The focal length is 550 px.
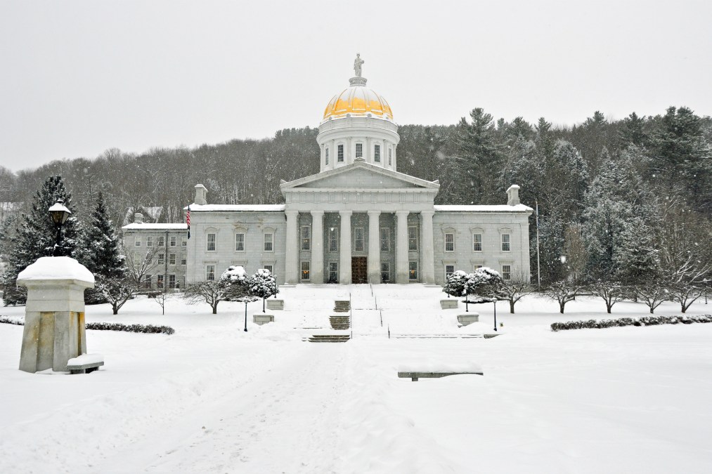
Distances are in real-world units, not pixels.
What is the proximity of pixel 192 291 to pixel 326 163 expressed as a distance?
99.5ft

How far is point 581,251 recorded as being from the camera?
207ft

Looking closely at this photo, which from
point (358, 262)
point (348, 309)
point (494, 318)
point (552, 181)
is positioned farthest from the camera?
point (552, 181)

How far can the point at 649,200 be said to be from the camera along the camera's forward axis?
218ft

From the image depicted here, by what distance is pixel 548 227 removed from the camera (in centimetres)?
6894

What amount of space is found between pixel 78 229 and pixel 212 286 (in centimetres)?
1873

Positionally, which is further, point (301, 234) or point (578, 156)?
point (578, 156)

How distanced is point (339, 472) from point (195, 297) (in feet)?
122

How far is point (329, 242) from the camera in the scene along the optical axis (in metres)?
58.8

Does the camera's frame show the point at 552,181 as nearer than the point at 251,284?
No

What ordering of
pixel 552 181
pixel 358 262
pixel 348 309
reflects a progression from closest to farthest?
1. pixel 348 309
2. pixel 358 262
3. pixel 552 181

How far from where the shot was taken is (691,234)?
54.3 metres

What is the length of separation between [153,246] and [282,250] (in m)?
16.4

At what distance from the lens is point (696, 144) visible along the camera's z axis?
227 ft

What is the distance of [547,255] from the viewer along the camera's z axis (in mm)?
66062

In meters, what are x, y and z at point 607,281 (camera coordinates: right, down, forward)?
(20.12, 3.54, 43.81)

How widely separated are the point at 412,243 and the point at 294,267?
44.1 ft

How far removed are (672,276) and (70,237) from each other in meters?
50.5

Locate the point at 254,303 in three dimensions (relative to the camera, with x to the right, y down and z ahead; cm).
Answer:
(-780, 509, 4222)

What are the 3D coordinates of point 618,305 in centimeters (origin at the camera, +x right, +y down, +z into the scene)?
(2029, 528, 4241)

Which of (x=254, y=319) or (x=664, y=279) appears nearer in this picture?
(x=254, y=319)

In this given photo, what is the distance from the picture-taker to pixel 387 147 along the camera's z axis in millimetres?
66125

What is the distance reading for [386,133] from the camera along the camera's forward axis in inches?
2576
